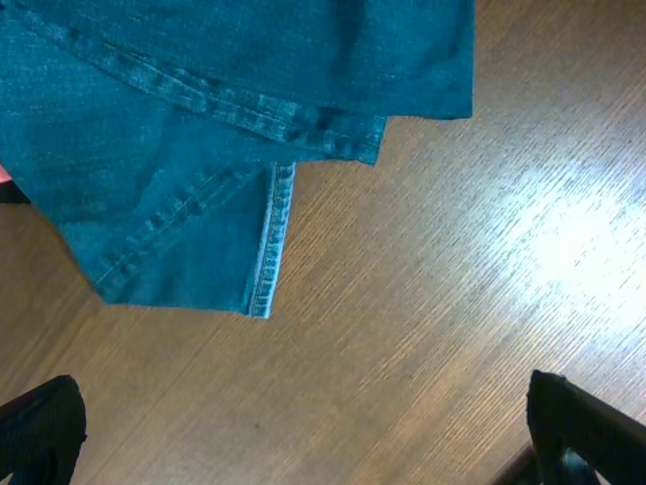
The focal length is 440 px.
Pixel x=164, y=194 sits 26.3cm from the camera.
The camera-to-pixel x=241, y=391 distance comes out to 30.9cm.
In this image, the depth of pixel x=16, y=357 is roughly 29.2cm.
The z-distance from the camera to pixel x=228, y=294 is 29.1cm.
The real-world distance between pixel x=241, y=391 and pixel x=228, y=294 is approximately 7.4cm.
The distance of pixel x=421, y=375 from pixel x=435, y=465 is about 7.4cm.
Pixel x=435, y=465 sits 33.0cm from the camera.
